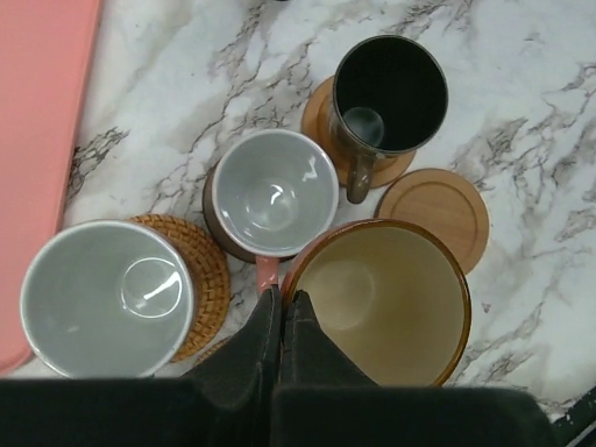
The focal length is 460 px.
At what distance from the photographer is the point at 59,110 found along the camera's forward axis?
0.328 metres

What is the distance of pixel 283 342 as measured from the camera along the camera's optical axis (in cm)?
10.2

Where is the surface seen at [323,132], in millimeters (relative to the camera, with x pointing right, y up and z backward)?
(18, 66, -334)

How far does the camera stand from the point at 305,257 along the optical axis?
140 millimetres

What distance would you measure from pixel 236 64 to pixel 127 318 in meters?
0.199

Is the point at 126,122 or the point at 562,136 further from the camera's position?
the point at 562,136

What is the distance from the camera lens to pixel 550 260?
358 mm

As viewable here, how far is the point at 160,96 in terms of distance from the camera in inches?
13.32

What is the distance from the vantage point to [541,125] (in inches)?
14.35

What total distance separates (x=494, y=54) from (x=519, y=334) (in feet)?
0.737

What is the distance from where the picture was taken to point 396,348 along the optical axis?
0.168 metres

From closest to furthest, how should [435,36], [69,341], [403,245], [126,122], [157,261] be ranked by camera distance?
1. [403,245]
2. [69,341]
3. [157,261]
4. [126,122]
5. [435,36]

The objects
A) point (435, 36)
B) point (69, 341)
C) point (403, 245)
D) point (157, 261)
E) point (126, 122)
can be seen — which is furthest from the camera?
point (435, 36)

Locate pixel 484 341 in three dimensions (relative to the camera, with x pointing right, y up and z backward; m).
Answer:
(0.147, -0.093, -0.349)

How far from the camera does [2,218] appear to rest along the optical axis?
320 mm

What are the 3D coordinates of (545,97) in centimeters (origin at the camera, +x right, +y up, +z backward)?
(20.0, 10.2, -36.6)

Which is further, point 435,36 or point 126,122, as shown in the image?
point 435,36

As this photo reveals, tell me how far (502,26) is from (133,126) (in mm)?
299

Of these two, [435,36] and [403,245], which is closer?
[403,245]

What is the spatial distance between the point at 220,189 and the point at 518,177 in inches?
9.66

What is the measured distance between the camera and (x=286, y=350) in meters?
0.094

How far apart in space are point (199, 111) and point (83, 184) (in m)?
0.099
